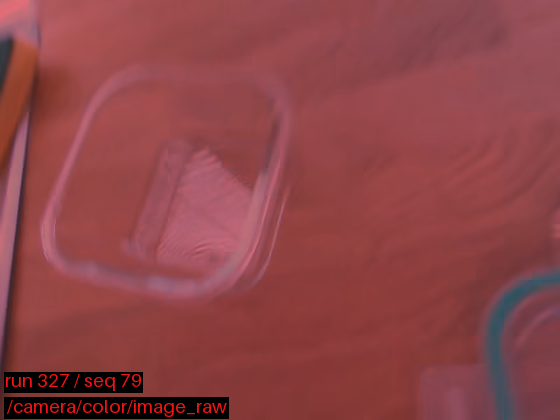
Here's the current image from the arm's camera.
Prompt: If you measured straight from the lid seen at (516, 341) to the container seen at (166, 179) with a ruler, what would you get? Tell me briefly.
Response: approx 219 mm

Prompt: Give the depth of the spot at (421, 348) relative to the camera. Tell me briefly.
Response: The spot at (421, 348) sits about 248 mm away.

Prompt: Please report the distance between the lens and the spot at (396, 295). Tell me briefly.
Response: The depth is 260 mm.

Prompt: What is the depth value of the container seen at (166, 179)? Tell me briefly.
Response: I'd say 335 mm.

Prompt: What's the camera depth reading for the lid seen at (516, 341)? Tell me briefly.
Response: I'd estimate 235 mm.

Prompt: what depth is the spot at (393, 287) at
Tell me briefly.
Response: It's about 262 mm away.

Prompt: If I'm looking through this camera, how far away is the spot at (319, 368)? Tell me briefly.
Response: Roughly 260 mm.

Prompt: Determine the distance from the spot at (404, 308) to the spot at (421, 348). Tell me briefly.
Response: About 20 mm apart.

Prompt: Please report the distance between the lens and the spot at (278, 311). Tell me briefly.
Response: It's roughly 278 mm from the lens.

